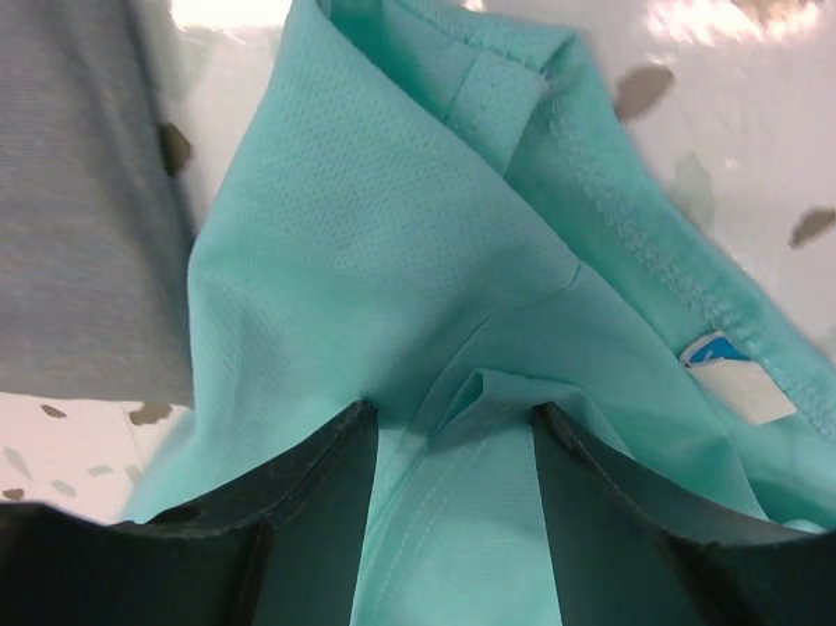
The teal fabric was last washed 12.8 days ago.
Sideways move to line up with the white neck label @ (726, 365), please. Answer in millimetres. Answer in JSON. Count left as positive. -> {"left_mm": -67}
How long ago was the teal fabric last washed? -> 12.8 days ago
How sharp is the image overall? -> Slightly soft and blurry
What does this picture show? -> Two dark gripper fingers are over a crumpled teal garment lying on a pale speckled surface, with a piece of grey fabric to the left.
